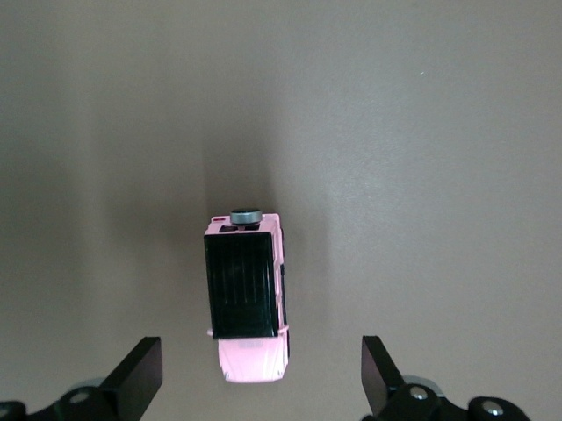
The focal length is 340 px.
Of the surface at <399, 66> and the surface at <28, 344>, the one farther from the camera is the surface at <28, 344>.
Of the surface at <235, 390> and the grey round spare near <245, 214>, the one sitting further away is the surface at <235, 390>.
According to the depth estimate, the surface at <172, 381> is 11.3 inches from the camera.
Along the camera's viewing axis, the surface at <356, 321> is 10.9 inches out.
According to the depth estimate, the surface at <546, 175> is 10.1 inches from the camera.
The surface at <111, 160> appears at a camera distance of 10.2 inches.
